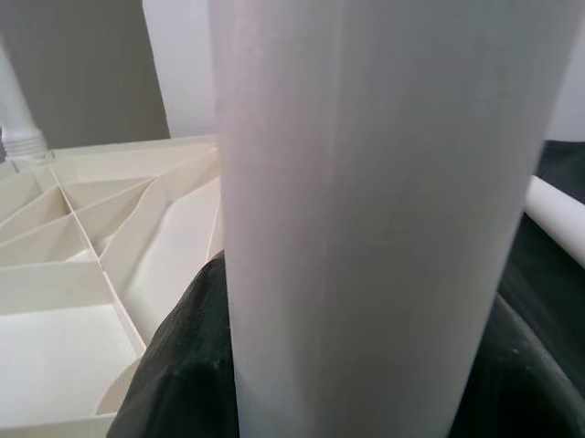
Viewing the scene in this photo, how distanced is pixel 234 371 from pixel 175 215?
13.22 inches

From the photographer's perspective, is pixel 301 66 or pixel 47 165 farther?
pixel 47 165

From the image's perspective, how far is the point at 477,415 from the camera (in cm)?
5.9

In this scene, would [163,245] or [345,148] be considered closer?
[345,148]

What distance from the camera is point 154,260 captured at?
11.90 inches

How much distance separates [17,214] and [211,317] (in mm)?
324

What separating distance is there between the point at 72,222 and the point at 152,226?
68mm

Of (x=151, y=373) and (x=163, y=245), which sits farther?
(x=163, y=245)

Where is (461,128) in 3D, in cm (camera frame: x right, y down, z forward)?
(2.0, -1.0, 4.4)

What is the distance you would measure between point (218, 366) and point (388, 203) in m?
0.036

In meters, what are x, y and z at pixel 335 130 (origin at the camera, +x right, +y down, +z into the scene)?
(0.005, -0.010, 0.045)

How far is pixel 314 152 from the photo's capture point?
0.046m

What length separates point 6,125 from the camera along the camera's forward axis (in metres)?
0.469

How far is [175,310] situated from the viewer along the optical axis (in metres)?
0.069

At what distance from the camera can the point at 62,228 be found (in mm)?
286

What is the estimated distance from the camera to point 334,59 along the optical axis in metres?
0.042

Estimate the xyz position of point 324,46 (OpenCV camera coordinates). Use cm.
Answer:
(0.4, -1.9, 4.2)

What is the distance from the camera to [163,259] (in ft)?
0.995

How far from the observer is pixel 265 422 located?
0.058 m

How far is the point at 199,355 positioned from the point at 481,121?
5.1 cm
